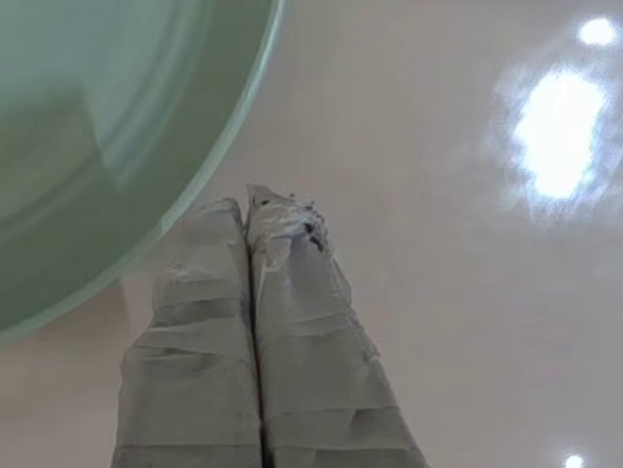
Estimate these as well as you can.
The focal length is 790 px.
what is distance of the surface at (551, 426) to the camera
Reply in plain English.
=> The surface at (551, 426) is at a depth of 21.0cm.
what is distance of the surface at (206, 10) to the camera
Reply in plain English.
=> The surface at (206, 10) is at a depth of 16.7cm.
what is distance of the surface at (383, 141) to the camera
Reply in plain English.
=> The surface at (383, 141) is at a depth of 18.4cm.
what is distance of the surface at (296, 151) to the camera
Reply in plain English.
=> The surface at (296, 151) is at a depth of 18.1cm.
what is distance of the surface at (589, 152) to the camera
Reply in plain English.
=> The surface at (589, 152) is at a depth of 19.3cm.
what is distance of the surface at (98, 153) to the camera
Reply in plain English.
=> The surface at (98, 153) is at a depth of 17.2cm.
